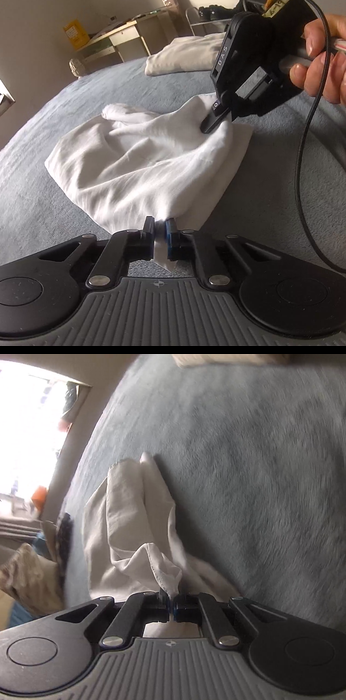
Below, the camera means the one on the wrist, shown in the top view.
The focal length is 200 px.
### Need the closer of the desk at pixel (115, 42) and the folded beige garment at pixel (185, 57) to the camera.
Of the desk at pixel (115, 42) and the folded beige garment at pixel (185, 57), the shallower in depth is the folded beige garment.

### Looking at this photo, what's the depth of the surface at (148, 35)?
The surface at (148, 35) sits 1193 mm from the camera.

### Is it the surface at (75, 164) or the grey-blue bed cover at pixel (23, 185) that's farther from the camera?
Of the surface at (75, 164) and the grey-blue bed cover at pixel (23, 185), the more distant from the viewpoint is the grey-blue bed cover at pixel (23, 185).

